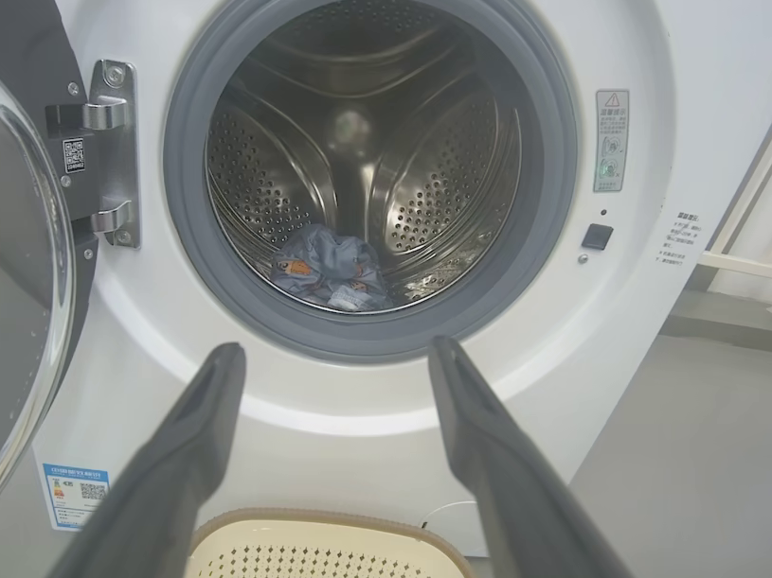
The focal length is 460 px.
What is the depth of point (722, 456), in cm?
93.1
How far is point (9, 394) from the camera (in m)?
0.229
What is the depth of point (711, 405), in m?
1.100
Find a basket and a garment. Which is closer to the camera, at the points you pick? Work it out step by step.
Basket: pixel (293, 565), depth ≈ 49.5 cm
Garment: pixel (326, 262), depth ≈ 54.9 cm
Depths: 49.5 < 54.9
Closer: basket
